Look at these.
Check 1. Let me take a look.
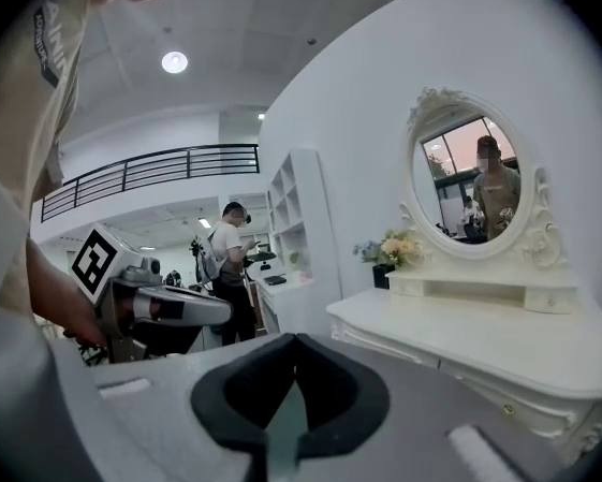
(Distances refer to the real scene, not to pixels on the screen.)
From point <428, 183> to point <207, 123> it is 4.95 m.
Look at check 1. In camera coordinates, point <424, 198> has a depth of 0.66 m.
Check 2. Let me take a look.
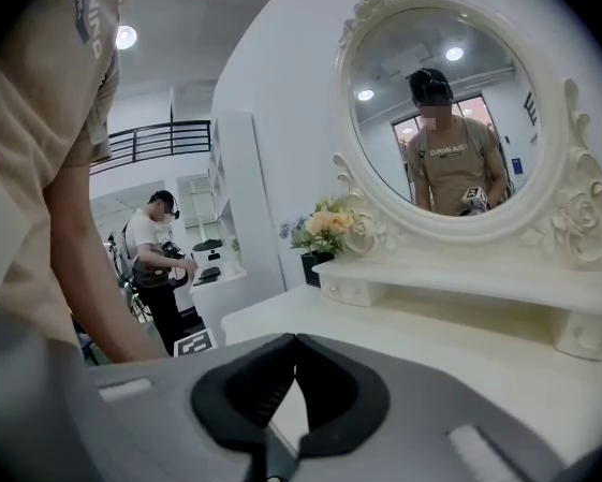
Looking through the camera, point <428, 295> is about 0.32 m away.
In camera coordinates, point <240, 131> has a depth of 1.00 m.
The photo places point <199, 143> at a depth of 2.76 m.
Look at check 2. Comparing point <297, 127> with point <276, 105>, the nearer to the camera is point <297, 127>.
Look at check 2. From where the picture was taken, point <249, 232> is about 1.03 m away.
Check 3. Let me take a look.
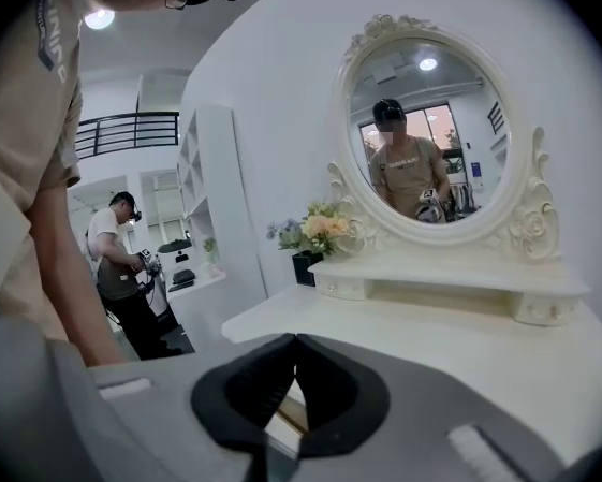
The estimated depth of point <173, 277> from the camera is 1.10 m.
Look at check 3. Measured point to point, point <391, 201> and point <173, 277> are 1.52 m apart.
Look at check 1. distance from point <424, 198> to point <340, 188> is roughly 0.65 m
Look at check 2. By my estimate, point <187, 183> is 2.81 m from the camera.
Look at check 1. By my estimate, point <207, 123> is 3.41 m from the camera.
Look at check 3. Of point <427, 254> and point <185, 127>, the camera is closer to point <427, 254>.
